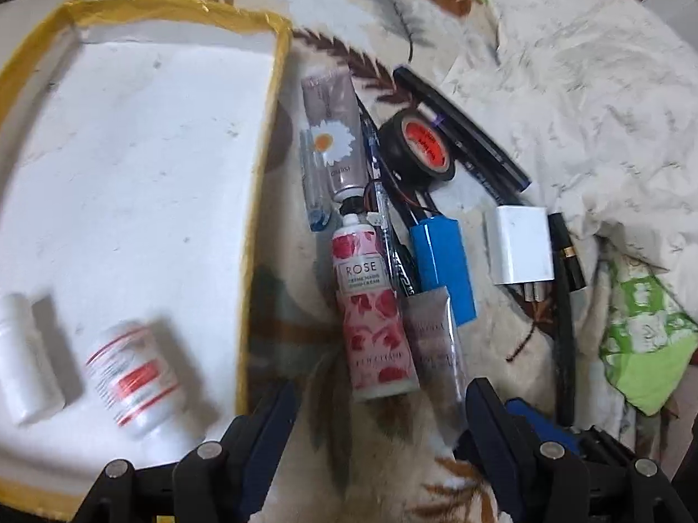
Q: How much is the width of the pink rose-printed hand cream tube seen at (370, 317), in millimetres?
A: roughly 31 millimetres
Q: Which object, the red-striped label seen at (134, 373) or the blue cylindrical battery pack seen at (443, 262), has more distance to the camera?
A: the blue cylindrical battery pack
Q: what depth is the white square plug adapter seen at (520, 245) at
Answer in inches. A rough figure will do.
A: roughly 9 inches
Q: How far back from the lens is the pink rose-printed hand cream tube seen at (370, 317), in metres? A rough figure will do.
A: roughly 0.19 metres
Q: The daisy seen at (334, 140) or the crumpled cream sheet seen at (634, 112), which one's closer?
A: the daisy
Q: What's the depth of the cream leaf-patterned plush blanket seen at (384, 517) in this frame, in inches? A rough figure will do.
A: roughly 7 inches
